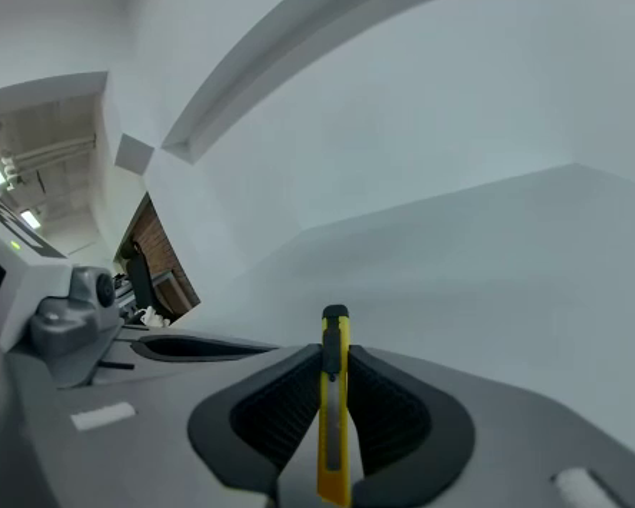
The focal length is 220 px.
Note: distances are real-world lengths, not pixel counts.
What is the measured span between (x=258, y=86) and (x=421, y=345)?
1008mm

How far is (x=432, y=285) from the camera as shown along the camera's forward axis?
0.821 feet

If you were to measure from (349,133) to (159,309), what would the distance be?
195.3 cm

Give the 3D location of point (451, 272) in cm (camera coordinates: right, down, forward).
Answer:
(17.6, 2.7, 25.4)

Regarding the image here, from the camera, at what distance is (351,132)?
25.66 inches

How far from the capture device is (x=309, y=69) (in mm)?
609

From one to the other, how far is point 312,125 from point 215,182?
2.299 feet

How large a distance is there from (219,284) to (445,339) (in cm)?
132.4

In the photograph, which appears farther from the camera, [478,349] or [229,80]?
[229,80]

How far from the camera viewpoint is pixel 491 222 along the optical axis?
1.012 feet

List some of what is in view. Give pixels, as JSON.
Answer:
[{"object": "yellow utility knife", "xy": [336, 417]}]

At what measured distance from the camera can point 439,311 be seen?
0.21 metres

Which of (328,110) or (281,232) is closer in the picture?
(328,110)

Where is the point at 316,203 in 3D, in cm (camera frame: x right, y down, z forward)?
(-0.5, -20.2, 85.5)

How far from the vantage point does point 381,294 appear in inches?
11.36

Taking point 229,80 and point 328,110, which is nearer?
point 328,110

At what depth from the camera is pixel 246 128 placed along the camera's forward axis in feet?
2.82

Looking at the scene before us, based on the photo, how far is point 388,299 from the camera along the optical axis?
27.0 cm
